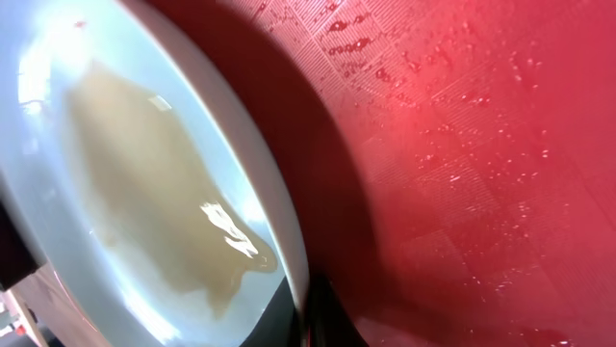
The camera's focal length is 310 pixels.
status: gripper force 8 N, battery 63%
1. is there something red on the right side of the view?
yes, there is
2. I'd like to know how much farther the spot at [141, 315] is than the spot at [414, 216] from where the camera is.
8.9cm
3. Report the depth value at the spot at [25, 129].
15.1cm
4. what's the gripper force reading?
8 N
5. What is the Euclidean distance between the red tray floor at pixel [462, 145] and the spot at [201, 232]?
9.1cm
6. Give me the range from the camera to the red tray floor at pixel [462, 145].
5.9cm
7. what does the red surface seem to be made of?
looks like smooth plastic
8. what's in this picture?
a close-up of a pale, rounded, dish-like object with a brownish patch, next to a red surface dotted with droplets, with a dark pointed shape at the bottom edge.
